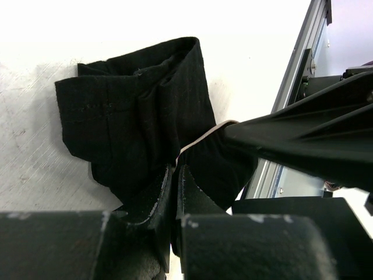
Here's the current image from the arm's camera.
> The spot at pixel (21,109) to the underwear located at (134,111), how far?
4.7 cm.
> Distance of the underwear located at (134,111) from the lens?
11.5 cm.
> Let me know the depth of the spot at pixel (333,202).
15.2 cm.
